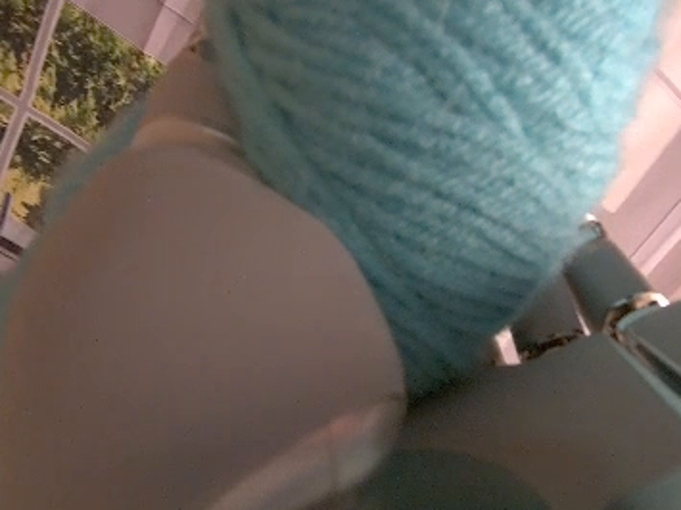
Operator: Depth to the spot at pixel 469,114, please.
Robot: 65 mm.
Operator: How far back from the lens is the yarn ball @ 434,92?
Robot: 65 mm.
Operator: Depth estimate for the spot at pixel 282,275, please.
Robot: 64 mm.
Operator: Along the viewing direction, how far away is the spot at pixel 446,10?
Robot: 63 mm.
